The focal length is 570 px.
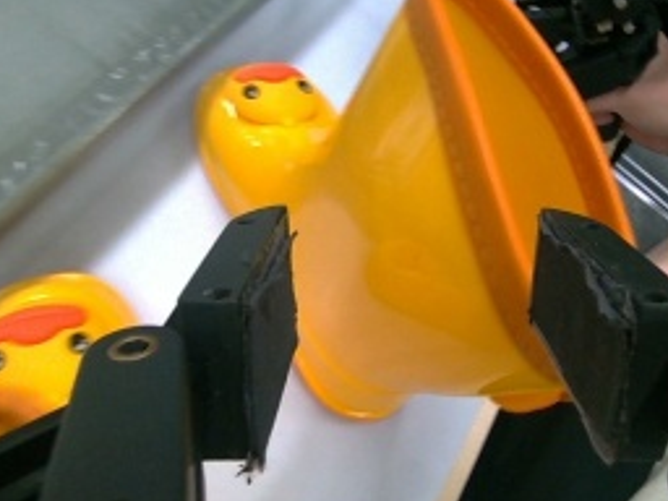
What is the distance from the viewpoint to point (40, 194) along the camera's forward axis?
299 millimetres

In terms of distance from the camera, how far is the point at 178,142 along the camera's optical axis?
1.086 feet

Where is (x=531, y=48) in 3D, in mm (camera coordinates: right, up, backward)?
(79, 81, -223)

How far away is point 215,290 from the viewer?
0.267ft

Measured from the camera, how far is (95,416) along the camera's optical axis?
6.4 cm

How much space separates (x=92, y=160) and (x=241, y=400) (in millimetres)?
268

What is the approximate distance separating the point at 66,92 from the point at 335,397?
0.720ft

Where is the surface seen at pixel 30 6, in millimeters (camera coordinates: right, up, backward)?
(-169, 137, -333)

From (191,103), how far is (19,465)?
29.6cm

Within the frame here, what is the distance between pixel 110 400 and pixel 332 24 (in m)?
0.371

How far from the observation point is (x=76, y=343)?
234mm

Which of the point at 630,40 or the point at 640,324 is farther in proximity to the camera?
the point at 630,40

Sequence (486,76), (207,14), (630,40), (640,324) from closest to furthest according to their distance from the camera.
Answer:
(640,324) → (486,76) → (630,40) → (207,14)

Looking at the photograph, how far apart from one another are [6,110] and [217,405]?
289mm

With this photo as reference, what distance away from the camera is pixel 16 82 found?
1.035 feet

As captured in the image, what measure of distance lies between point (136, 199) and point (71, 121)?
0.181ft

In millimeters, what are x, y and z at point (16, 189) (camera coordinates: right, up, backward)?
(-157, 30, -295)

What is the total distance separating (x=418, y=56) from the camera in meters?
0.165

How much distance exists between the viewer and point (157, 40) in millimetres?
349

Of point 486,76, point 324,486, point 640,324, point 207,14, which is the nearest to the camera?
point 640,324

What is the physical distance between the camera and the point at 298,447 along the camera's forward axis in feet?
0.954

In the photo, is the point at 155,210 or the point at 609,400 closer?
the point at 609,400

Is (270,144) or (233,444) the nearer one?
(233,444)
